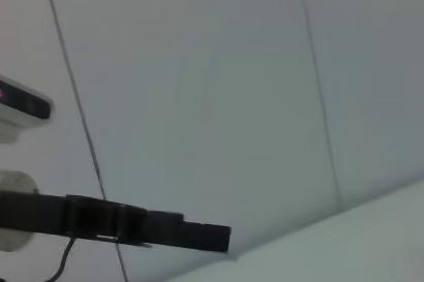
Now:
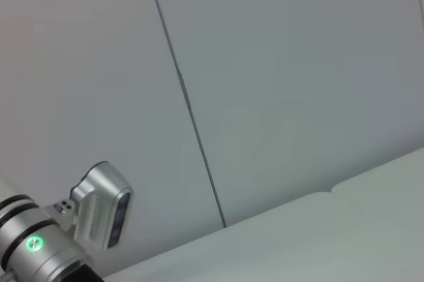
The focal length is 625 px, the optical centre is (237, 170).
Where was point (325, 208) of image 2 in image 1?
[229, 273]
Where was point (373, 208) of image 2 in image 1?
[276, 273]
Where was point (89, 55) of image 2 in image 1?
out of view
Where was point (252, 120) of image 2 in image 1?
[160, 186]
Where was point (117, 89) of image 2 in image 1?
[23, 150]
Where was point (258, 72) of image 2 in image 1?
[167, 140]
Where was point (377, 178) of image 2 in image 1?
[280, 245]
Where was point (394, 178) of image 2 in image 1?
[296, 245]
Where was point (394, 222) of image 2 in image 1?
out of view
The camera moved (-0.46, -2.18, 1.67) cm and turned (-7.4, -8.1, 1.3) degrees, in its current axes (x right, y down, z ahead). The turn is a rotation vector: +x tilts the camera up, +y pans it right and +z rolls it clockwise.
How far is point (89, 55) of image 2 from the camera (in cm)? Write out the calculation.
Same point in image 1: out of view, so can't triangulate
Depth ≈ 80.3 cm
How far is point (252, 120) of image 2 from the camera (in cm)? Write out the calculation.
Same point in image 1: (160, 186)
Lens distortion: small
Corrected for the turn = (160, 186) rotated by (7.4, 8.1, -1.3) degrees = (248, 106)
Shift in y = 106 - 120 = -14 px
Pixels from centre = 106 - 170 = -64 px
Depth = (focal length × move down - pixels from centre × move ahead) / shift = (625 × (-2.18) - (-64) × 1.67) / (-14) = (-1362.5 - (-106.88)) / (-14) = -1255.62 / (-14) = 89.7 cm
